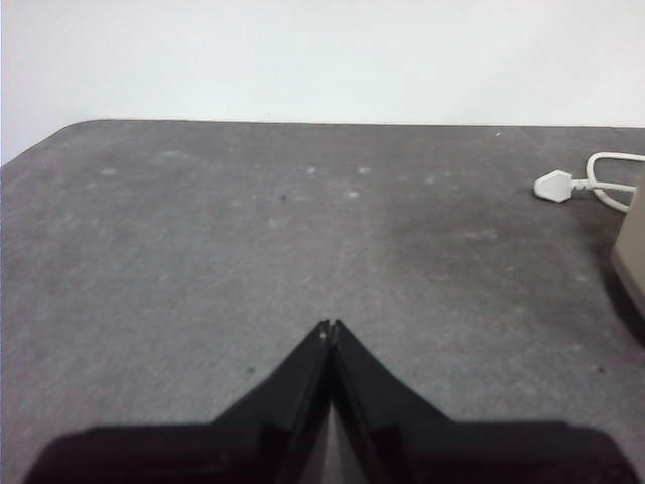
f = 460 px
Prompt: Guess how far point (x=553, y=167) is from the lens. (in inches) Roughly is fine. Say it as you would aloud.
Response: twenty-three inches

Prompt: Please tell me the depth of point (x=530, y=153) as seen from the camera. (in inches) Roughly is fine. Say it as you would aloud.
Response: twenty-four inches

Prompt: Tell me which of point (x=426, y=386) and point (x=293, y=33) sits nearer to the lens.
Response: point (x=426, y=386)

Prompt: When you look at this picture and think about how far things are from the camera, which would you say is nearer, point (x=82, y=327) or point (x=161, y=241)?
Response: point (x=82, y=327)

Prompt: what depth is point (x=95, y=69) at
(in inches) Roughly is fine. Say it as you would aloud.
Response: twenty-seven inches

